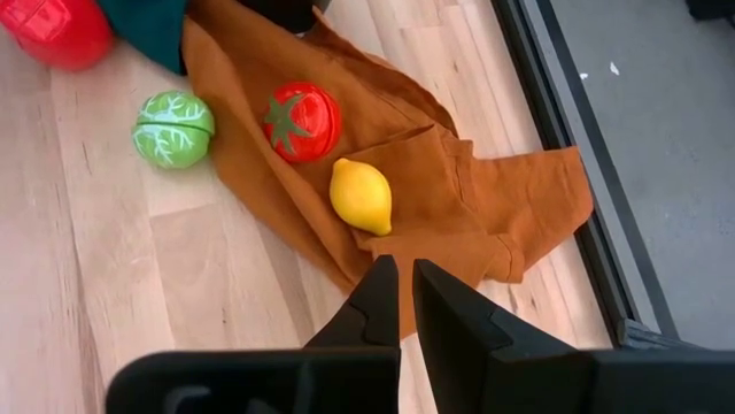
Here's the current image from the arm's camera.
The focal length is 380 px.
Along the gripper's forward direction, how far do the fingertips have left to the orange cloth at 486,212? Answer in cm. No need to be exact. about 20 cm
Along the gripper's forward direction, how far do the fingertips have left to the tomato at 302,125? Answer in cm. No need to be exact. about 15 cm
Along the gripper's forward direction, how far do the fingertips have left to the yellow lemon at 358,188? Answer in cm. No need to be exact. about 15 cm
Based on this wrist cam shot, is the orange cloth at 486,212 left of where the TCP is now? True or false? false
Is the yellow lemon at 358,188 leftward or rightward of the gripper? left
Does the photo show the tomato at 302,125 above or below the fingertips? above
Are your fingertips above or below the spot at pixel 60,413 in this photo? above
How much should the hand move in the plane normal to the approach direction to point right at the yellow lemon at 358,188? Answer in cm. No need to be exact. left: 2 cm; down: 2 cm
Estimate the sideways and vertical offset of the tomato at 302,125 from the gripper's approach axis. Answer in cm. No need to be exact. left: 5 cm; up: 2 cm
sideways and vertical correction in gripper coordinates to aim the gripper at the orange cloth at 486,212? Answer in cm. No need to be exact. right: 9 cm; down: 6 cm
